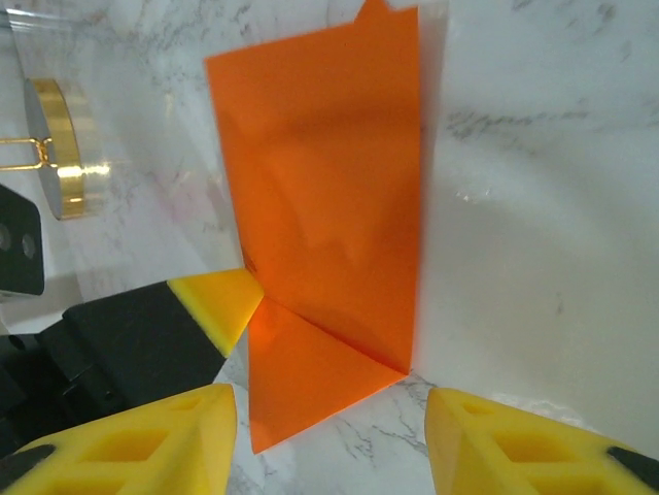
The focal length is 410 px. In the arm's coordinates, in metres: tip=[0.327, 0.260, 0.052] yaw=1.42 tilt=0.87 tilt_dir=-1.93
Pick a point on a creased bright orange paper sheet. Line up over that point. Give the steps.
Creased bright orange paper sheet: at (319, 112)
Where the gripper would land: (434, 351)
Error right in the picture ≈ -0.044 m
Error up in the picture ≈ 0.067 m
Picture right, in the arm's axes = (cos(yaw), sin(yaw)) = (cos(1.42), sin(1.42)) = (0.150, 0.989)
Picture up, in the arm's axes = (-sin(yaw), cos(yaw)) = (-0.989, 0.150)
Move = error right * picture right + error up * picture up = -0.044 * (0.150, 0.989) + 0.067 * (-0.989, 0.150) = (-0.073, -0.033) m
Goal = tip + move = (0.327, 0.260) + (-0.073, -0.033) = (0.254, 0.227) m
Length of the move = sqrt((-0.073)^2 + (-0.033)^2) = 0.080 m
Lined up to begin with (within 0.02 m)? 0.080 >= 0.02, so no
